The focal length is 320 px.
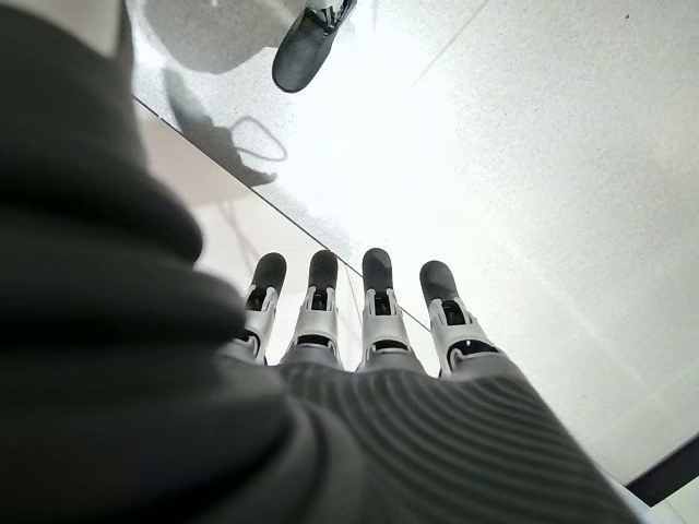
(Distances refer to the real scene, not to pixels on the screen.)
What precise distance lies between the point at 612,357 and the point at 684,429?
41.3cm

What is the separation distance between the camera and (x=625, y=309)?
692 millimetres

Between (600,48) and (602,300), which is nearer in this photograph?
(600,48)

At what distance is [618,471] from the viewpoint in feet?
2.877

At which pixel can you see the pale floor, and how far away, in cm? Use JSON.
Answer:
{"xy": [523, 165], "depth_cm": 57.3}

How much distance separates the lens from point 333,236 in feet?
1.999

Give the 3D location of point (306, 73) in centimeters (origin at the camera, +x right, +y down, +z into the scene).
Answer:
(-2.2, -28.0, 47.9)

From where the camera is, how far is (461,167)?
1.874 feet

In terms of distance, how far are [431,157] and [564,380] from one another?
0.621m

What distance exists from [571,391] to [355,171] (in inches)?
28.95

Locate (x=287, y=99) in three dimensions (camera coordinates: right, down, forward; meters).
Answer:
(-0.054, -0.262, 0.519)

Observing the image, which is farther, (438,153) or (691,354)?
(691,354)

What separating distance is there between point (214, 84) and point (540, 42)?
50.9 centimetres

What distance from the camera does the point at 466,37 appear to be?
49.7 cm

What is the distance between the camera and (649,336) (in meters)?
0.721

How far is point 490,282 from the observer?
659mm

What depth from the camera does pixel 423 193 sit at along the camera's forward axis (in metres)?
0.587
